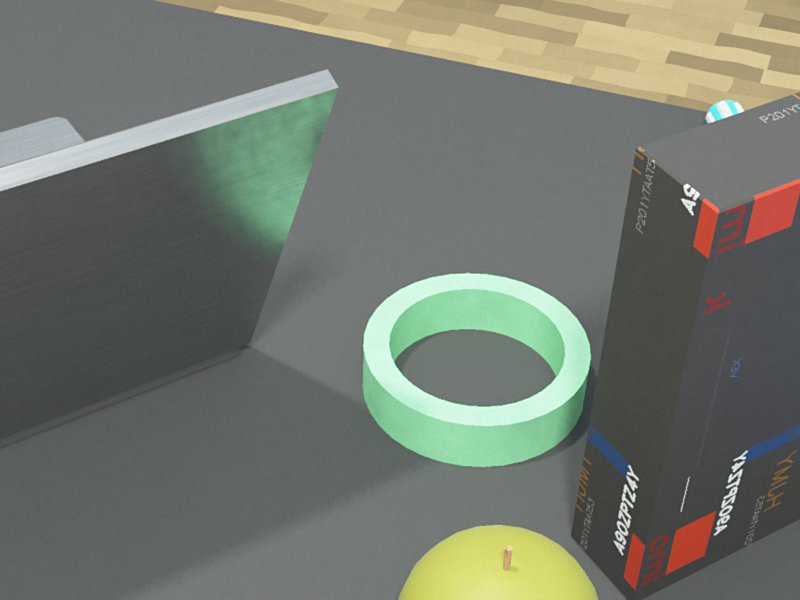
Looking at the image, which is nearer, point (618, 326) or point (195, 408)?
point (618, 326)

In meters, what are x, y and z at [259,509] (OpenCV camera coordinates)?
(-0.056, 0.084, 0.574)

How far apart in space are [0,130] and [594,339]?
0.343 metres

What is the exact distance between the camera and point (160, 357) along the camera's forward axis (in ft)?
1.972

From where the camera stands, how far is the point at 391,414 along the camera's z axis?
599 millimetres

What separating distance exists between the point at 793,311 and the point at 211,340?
251 millimetres

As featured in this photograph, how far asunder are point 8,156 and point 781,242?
43.1 cm

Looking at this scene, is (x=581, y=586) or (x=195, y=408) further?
(x=195, y=408)

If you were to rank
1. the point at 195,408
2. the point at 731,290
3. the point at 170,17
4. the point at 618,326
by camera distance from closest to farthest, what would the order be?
the point at 731,290
the point at 618,326
the point at 195,408
the point at 170,17

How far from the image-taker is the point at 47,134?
751mm

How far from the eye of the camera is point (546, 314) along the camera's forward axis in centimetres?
63.5

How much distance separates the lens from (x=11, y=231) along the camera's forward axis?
0.453 meters

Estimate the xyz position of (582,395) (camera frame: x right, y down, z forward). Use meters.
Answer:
(0.078, 0.041, 0.611)

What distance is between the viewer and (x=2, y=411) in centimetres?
56.6

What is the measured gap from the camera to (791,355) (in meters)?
0.497

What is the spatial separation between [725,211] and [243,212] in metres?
0.183

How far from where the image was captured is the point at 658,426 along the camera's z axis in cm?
48.8

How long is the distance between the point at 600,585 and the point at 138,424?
20.4cm

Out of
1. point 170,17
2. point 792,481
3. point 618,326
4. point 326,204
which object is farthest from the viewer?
point 170,17

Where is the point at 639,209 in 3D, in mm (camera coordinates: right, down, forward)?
(76, -29, 458)

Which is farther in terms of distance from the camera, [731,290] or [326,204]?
[326,204]

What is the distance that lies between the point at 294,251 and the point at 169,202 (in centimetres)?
21.4

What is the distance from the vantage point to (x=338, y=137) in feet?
2.556
